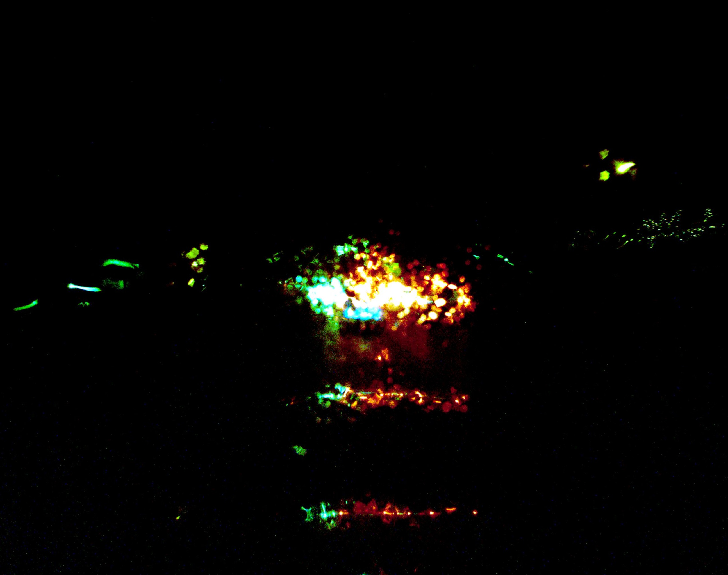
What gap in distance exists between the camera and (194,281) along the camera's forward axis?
4219 cm

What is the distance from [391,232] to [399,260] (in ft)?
19.0

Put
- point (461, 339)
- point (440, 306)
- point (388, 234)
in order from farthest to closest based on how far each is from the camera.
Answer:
point (388, 234) → point (440, 306) → point (461, 339)

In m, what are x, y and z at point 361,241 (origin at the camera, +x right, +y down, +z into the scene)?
(-0.88, -4.71, 29.22)

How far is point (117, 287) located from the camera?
33480 millimetres

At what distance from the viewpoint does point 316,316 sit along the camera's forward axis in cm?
1410

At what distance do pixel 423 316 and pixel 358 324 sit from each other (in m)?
2.78

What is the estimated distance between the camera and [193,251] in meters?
23.4

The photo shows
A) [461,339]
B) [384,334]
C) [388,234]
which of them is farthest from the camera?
[388,234]

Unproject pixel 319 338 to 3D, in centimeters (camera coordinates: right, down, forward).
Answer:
(-147, 154, 813)

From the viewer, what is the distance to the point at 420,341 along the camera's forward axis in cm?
744

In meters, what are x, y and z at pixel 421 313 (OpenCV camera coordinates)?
(2.09, 1.10, 10.82)

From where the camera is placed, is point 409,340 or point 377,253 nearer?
point 409,340

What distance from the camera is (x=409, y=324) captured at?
10.7 metres

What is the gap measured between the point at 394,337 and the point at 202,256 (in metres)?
27.5

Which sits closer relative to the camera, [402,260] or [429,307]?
[429,307]

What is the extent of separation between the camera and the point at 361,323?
31.6 feet

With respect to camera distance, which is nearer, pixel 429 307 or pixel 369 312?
pixel 369 312

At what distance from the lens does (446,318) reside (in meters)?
10.7

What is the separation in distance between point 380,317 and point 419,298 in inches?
81.7

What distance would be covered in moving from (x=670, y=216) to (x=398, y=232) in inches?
1611

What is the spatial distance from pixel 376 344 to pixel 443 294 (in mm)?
3433

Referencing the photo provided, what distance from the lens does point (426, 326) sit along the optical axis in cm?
1047
